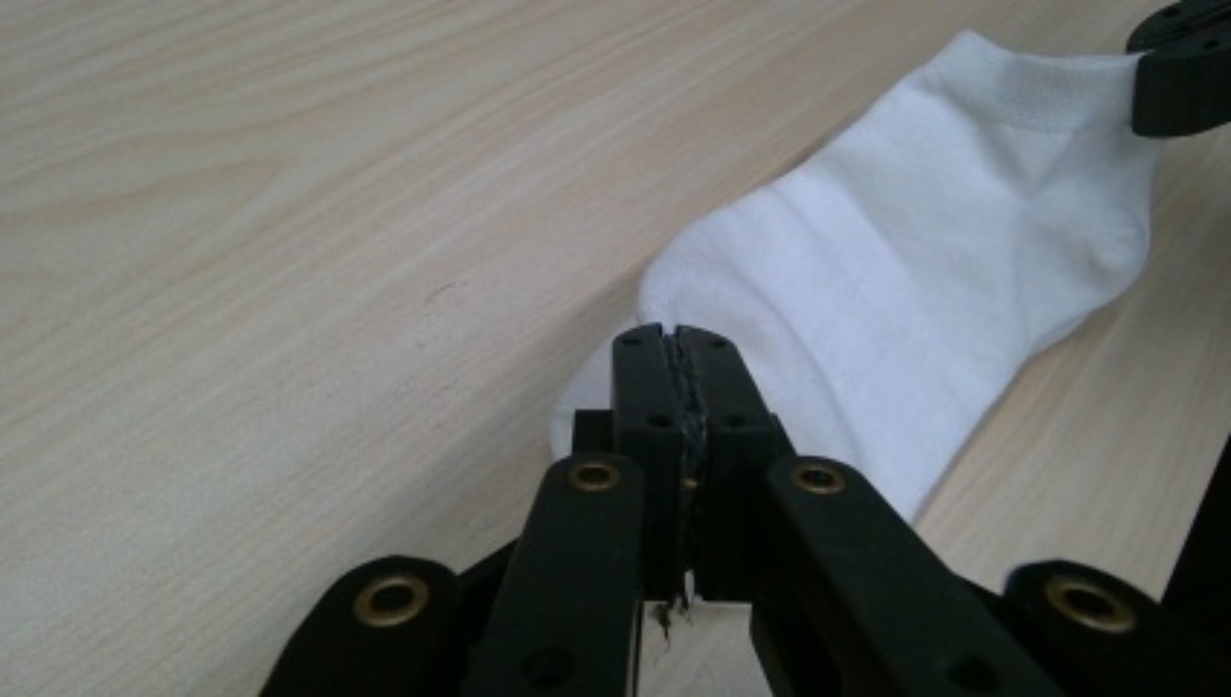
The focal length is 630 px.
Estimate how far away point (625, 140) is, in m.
0.198
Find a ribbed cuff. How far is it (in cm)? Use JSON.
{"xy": [1040, 94], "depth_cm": 16.4}
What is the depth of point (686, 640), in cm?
13.2
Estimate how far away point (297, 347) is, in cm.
14.6
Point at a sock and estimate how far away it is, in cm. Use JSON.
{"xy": [904, 268], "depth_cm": 17.0}
